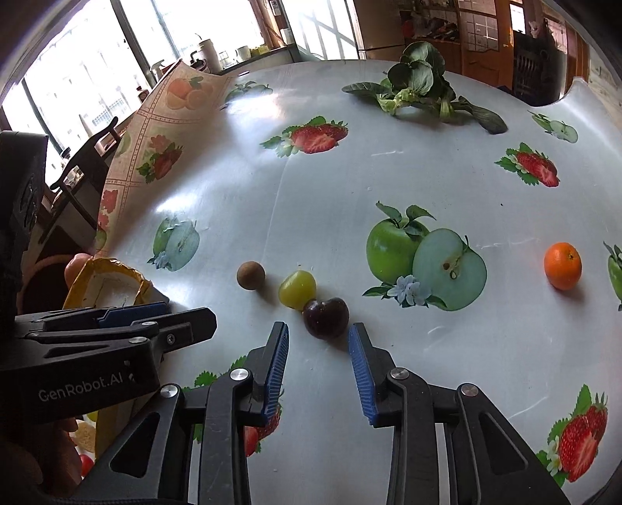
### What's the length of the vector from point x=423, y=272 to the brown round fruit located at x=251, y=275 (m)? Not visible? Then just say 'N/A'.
About 0.120 meters.

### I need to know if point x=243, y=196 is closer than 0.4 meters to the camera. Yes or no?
Yes.

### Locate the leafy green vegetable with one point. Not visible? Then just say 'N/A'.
x=420, y=87

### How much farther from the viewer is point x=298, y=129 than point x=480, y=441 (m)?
About 0.198 meters.

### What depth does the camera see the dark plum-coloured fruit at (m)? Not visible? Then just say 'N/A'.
About 0.136 meters.

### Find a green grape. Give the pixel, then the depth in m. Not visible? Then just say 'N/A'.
x=297, y=289, 0.152 meters

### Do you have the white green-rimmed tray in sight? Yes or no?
No.

